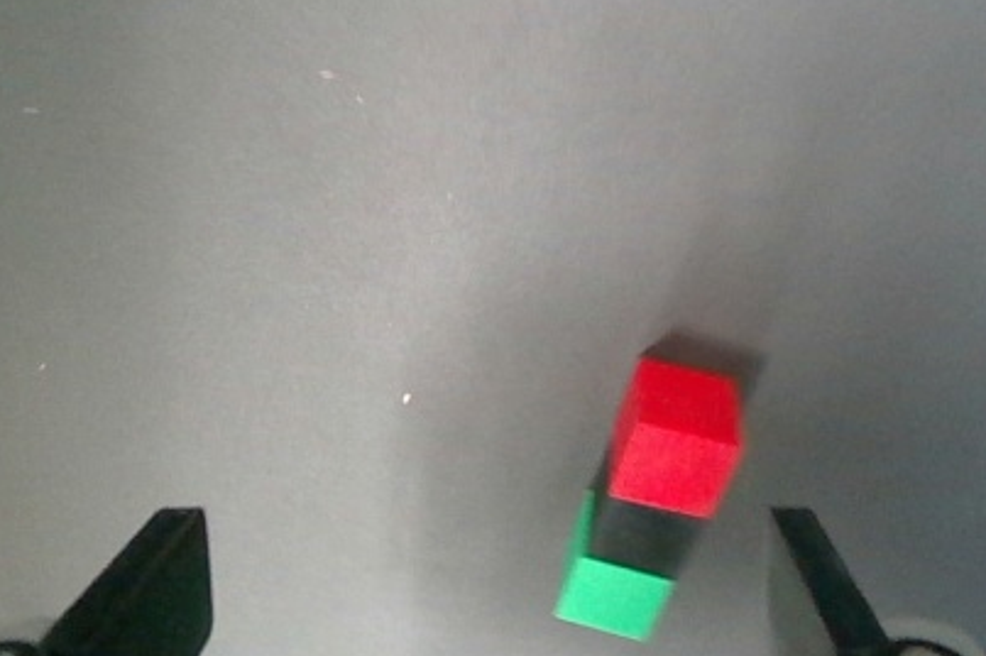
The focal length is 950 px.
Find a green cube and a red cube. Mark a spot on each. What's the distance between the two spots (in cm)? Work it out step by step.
Green cube: at (612, 598), depth ≈ 33.2 cm
Red cube: at (678, 424), depth ≈ 28.9 cm
Gap in the image plane ≈ 7.3 cm
Depth gap = 33.2 - 28.9 = 4.3 cm
Distance = √(gap in the image plane² + depth gap²) = √(7.3² + 4.3²) = 8.5 cm
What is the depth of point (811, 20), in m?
0.252
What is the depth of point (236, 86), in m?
0.283
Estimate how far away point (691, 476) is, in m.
0.292
